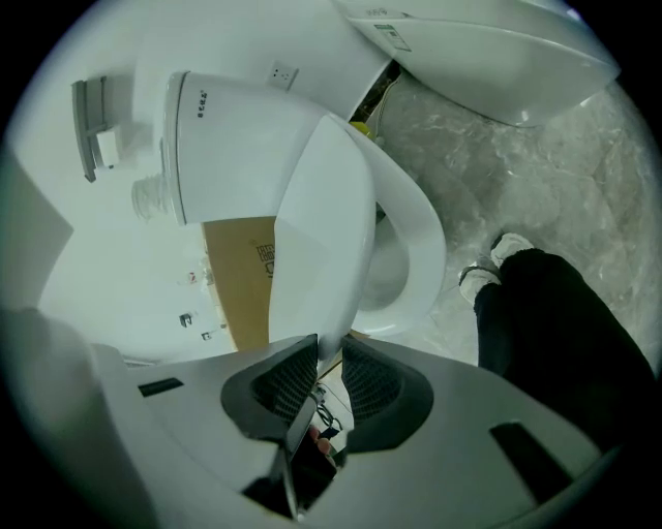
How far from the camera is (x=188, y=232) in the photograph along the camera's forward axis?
609 millimetres

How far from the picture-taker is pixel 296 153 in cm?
32.7

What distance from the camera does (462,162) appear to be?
387 mm

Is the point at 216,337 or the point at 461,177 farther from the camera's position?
the point at 216,337

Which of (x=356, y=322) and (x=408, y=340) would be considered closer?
(x=356, y=322)

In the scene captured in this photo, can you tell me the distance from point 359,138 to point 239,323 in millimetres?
571

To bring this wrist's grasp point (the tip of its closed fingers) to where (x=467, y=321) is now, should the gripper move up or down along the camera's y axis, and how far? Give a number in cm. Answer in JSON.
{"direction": "down", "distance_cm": 17.9}

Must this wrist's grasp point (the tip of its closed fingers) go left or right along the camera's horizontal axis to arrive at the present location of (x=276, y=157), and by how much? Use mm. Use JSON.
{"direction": "left", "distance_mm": 120}

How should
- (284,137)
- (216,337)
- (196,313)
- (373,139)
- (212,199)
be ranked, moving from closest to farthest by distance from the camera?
1. (284,137)
2. (212,199)
3. (373,139)
4. (196,313)
5. (216,337)

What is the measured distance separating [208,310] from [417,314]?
1941 millimetres

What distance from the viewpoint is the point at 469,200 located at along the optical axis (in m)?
0.41

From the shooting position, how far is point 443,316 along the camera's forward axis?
0.52 metres

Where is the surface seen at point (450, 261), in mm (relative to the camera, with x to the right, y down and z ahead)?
(439, 6, 493)

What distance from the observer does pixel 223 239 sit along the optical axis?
55.9 centimetres

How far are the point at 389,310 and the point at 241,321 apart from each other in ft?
1.45

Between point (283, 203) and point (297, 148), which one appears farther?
point (283, 203)

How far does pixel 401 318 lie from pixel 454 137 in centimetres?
63.3

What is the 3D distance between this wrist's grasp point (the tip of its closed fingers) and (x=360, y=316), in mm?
252

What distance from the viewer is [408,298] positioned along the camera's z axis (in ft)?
0.80

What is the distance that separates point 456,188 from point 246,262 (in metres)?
0.82

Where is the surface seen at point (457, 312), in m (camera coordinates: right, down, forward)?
(0.482, 0.199, 0.482)

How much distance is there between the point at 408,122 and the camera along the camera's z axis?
0.47 metres

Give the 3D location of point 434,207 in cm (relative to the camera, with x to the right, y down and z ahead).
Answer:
(38.4, -19.7, 49.9)

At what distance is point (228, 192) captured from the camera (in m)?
0.33

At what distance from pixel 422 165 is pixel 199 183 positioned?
0.70 metres

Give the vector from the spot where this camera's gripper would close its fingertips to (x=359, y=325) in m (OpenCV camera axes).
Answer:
(0.072, 0.097, 0.230)

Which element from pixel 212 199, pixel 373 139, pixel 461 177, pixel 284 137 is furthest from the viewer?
pixel 373 139
